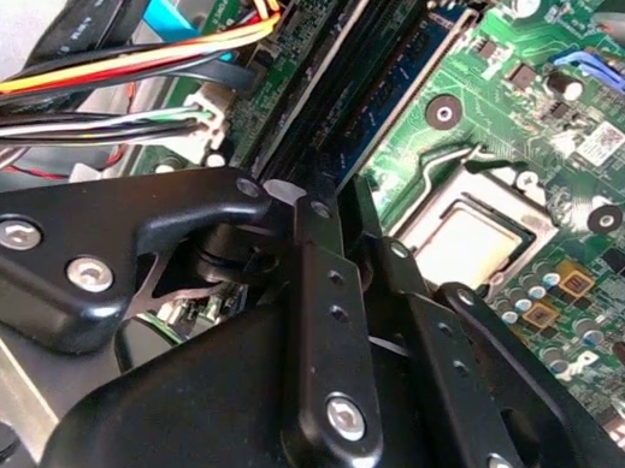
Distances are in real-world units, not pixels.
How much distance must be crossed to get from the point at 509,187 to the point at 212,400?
0.447 feet

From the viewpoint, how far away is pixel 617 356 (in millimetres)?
206

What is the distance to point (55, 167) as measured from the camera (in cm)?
18.5

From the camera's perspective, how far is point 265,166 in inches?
6.22

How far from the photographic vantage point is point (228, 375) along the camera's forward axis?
7.2 centimetres

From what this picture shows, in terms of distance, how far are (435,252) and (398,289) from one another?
7.4cm

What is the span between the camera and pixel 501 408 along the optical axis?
10.4 cm

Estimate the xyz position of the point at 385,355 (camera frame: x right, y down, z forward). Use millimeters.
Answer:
(14, 23, 93)

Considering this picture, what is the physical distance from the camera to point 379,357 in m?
0.09

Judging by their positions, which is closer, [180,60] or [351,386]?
[351,386]

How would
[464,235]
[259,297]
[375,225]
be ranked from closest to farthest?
1. [259,297]
2. [375,225]
3. [464,235]

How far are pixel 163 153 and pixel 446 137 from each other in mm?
98

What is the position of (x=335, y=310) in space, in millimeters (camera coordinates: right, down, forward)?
(4, 14, 87)

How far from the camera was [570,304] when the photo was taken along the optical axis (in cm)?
19.8

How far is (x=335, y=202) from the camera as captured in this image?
0.431 feet

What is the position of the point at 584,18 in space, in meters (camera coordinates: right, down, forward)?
(0.081, -0.064, 0.142)

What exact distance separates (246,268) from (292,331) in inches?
1.39

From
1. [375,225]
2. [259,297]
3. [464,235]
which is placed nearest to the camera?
[259,297]

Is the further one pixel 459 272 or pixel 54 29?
pixel 459 272

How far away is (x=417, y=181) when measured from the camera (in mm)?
170

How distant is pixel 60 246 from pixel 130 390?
27 mm

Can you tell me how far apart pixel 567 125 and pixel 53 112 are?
0.505 ft
